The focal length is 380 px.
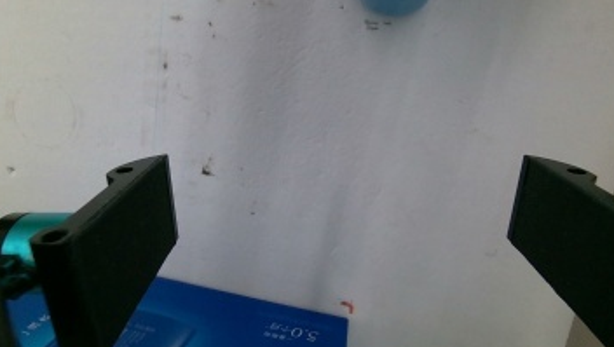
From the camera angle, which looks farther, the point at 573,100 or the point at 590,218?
the point at 573,100

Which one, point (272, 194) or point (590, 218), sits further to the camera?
point (272, 194)

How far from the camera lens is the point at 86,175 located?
0.901 feet

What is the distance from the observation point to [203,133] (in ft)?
0.839

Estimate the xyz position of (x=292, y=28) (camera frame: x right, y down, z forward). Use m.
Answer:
(-0.009, -0.091, 0.234)

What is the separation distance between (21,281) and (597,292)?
0.358 feet

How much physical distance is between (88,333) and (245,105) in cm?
19.5

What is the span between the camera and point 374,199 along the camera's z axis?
0.249 metres

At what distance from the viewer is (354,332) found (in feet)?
0.884

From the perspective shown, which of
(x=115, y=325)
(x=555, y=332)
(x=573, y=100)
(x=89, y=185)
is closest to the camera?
(x=115, y=325)

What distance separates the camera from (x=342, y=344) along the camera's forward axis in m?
0.242

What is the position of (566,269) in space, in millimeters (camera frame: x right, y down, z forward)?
(57, 21, 83)

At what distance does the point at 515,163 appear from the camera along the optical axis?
0.232 meters

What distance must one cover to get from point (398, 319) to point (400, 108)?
5.68 inches

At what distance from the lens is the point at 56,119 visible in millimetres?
269

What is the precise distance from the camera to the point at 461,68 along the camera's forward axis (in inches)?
8.88

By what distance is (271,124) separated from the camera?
0.814 feet

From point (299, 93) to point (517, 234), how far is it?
0.167 m

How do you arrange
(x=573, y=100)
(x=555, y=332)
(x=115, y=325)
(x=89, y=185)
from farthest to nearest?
(x=89, y=185) > (x=555, y=332) > (x=573, y=100) > (x=115, y=325)

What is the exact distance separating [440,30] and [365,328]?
0.667 feet

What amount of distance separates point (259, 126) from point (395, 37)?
102 millimetres

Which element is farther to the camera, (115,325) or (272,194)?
(272,194)

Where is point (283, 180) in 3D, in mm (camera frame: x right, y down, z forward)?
(-16, 5, 255)
